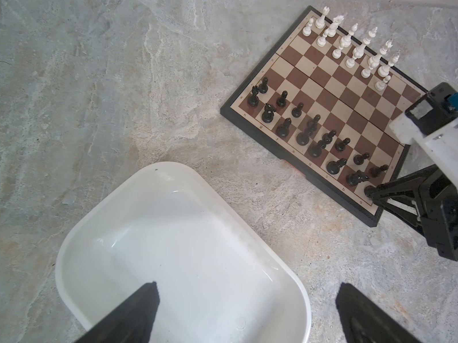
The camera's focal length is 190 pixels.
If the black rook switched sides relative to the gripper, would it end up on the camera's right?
No.

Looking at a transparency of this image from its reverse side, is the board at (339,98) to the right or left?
Left.

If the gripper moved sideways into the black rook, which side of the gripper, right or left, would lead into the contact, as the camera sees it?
Right.

